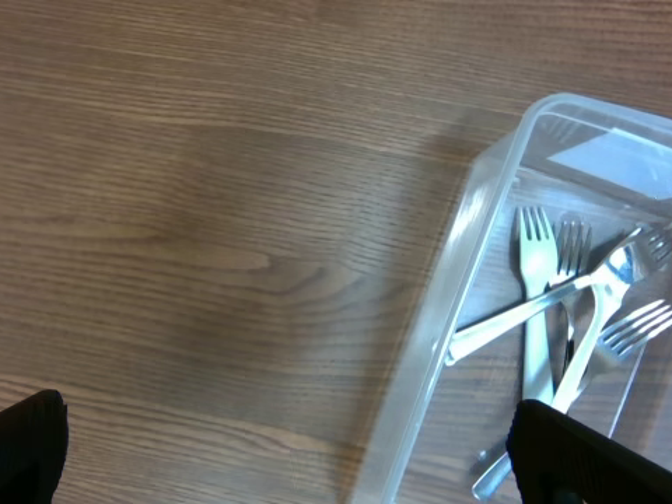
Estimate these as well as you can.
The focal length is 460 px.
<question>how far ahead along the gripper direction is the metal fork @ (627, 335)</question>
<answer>7.7 inches</answer>
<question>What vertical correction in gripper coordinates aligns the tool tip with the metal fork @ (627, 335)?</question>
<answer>down 4.8 inches</answer>
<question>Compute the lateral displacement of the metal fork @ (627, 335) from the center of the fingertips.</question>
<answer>right 9.5 inches</answer>
